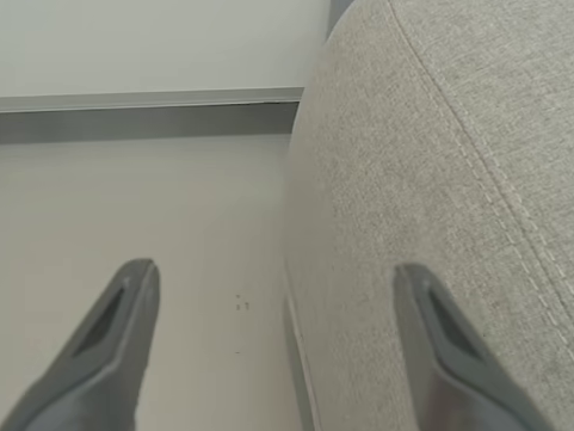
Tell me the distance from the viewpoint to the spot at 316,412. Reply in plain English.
About 35.9 centimeters.
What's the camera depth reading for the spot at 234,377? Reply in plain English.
Estimated at 50.8 centimeters.
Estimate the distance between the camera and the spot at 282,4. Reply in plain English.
Roughly 62.1 centimeters.
